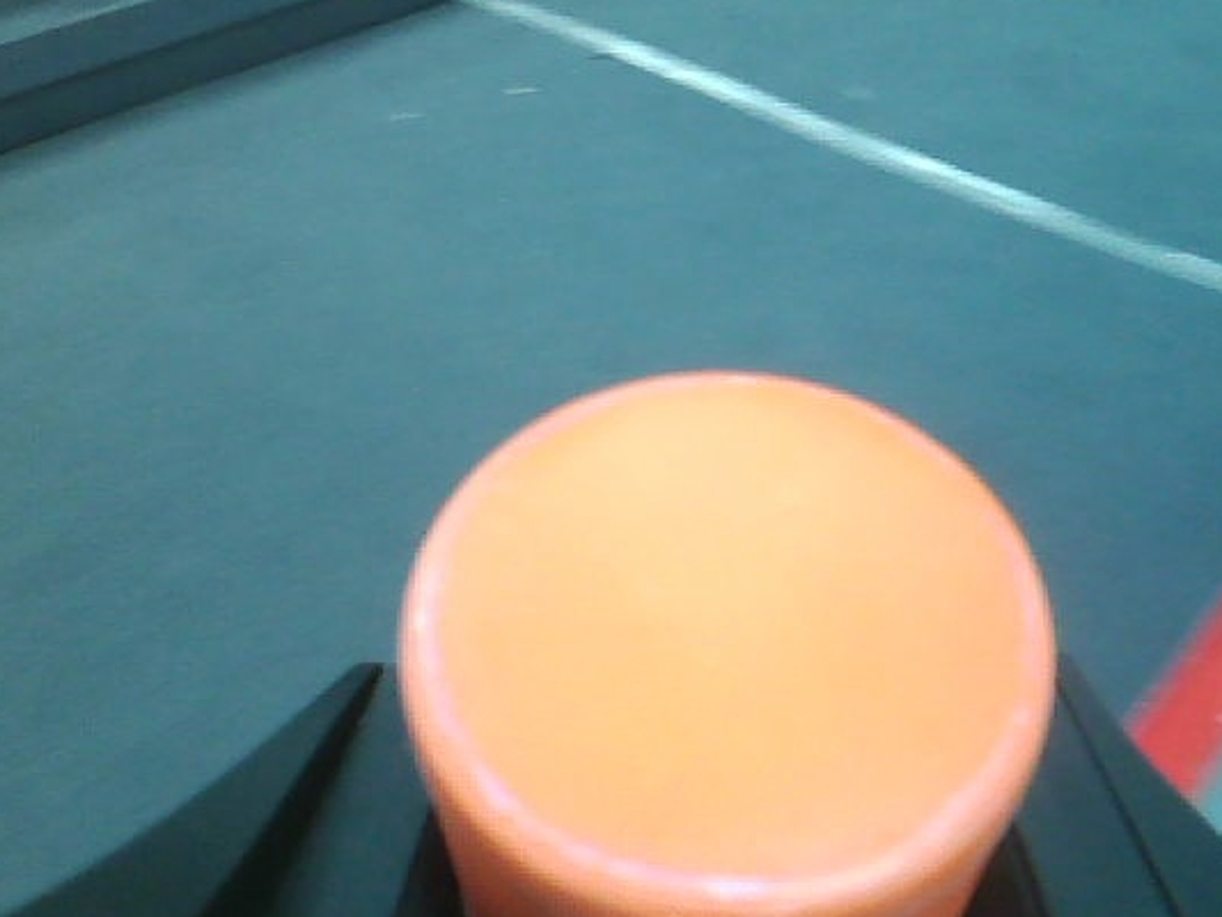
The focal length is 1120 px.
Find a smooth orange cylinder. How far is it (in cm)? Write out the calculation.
Pixel: (727, 661)
Endpoints: (404, 691), (1051, 691)
Size in pixels = 1051 - 404 = 647 px
True size ≈ 4.8 cm
Distance = focal length × true size / size in pixels = 1120 × 4.8 / 647 = 8.3 cm
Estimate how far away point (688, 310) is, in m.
0.728
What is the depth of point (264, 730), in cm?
45.5
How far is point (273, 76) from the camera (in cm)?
100.9
